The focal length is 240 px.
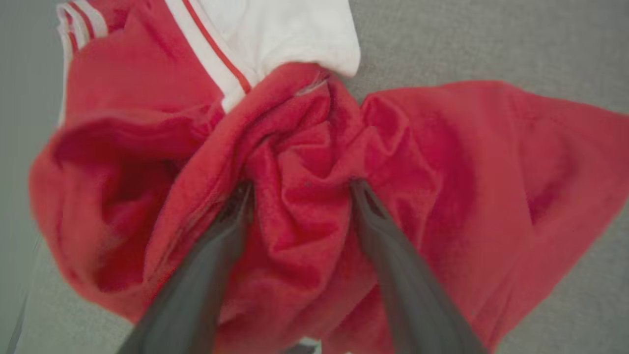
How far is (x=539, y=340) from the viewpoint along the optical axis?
0.130m

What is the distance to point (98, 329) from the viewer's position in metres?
0.167

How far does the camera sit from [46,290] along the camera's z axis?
0.607 ft

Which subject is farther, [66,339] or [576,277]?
[66,339]

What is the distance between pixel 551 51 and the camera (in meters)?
0.158

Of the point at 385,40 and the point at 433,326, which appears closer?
the point at 433,326

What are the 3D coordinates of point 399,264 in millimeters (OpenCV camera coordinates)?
(24, 26, 65)

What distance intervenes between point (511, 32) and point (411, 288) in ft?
0.656

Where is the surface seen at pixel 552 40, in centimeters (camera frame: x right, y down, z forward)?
(17.1, -9.2, 16.0)

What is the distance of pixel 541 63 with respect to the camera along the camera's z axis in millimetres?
156

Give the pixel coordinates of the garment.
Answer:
(467, 162)

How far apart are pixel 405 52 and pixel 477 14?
0.208ft

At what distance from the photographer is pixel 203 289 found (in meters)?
0.062

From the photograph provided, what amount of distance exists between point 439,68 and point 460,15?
0.156 ft

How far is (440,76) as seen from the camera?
158 mm

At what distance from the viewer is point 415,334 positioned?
0.053 meters

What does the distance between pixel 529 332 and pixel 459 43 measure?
0.186 metres
